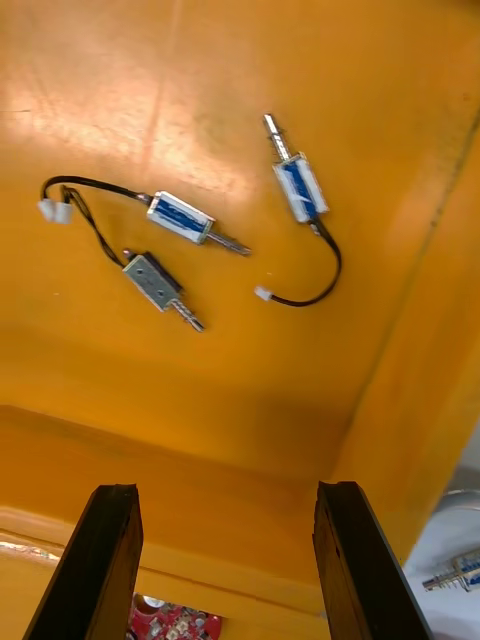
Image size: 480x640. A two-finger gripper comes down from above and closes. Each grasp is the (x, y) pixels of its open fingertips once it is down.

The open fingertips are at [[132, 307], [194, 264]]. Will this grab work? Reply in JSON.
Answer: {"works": true}

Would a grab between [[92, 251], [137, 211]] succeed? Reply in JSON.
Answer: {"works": false, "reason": "misses"}

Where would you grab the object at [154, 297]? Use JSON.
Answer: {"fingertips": [[147, 315], [195, 273]]}

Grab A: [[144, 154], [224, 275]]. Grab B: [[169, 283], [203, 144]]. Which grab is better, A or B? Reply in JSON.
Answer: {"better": "A", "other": "blocked"}

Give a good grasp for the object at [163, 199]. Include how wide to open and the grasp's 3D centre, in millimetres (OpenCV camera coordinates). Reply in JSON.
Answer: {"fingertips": [[168, 249], [200, 183]], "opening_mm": 38, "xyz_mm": [-24, -48, 203]}

